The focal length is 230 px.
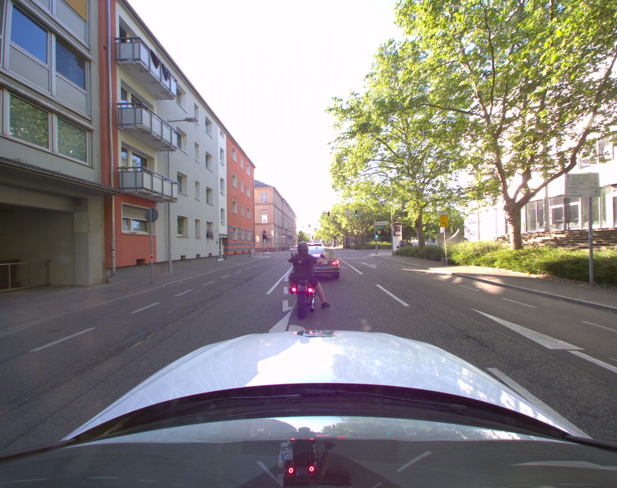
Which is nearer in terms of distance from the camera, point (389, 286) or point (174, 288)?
point (389, 286)

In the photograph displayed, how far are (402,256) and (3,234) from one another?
2569 cm

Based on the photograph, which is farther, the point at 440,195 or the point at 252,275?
the point at 440,195

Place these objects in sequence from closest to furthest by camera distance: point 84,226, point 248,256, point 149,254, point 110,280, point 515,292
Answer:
point 515,292 < point 84,226 < point 110,280 < point 149,254 < point 248,256

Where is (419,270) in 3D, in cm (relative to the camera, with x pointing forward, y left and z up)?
(1312, -605, -156)

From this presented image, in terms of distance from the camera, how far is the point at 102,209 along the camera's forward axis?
9384mm

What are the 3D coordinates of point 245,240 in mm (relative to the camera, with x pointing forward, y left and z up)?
(27450, 8059, 215)

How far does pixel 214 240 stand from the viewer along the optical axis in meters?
19.3

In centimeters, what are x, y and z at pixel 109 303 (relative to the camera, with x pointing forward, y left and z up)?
(679, 598, -176)

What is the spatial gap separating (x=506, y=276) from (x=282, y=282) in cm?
925

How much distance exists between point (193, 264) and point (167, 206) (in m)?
4.65

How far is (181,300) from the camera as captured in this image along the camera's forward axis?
6.94 m

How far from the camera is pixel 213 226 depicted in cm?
1915

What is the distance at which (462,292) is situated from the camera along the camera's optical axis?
7171mm

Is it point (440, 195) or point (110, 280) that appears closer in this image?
point (110, 280)

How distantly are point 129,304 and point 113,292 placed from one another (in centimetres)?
238

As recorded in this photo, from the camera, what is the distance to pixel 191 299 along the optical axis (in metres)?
6.94

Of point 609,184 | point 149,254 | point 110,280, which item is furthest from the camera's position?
point 609,184

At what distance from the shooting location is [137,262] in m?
11.4

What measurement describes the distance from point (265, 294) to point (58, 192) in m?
7.92

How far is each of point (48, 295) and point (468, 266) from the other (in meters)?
18.2

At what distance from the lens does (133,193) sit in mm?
10419

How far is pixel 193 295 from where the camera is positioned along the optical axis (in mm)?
7436
